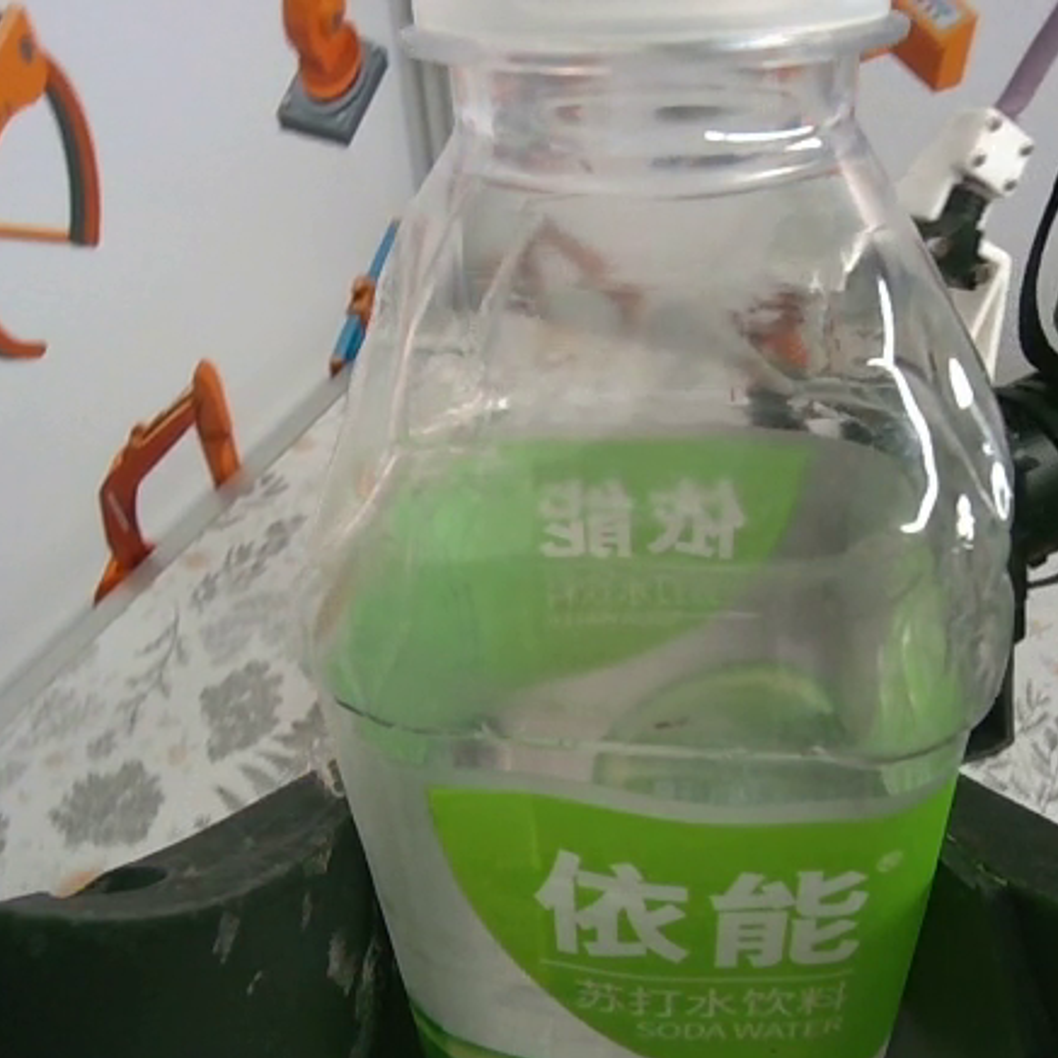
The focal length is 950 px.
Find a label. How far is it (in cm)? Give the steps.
Location: (734, 955)
Endpoints: (498, 939), (917, 937)
Apparent size = sqrt((917 - 498)^2 + (939 - 937)^2) = 419 px
True size ≈ 3.6 cm
Depth = focal length * true size / apparent size = 950 * 3.6 / 419 = 8.2 cm
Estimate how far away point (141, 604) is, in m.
0.66
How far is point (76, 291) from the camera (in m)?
0.60
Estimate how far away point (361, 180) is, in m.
0.83
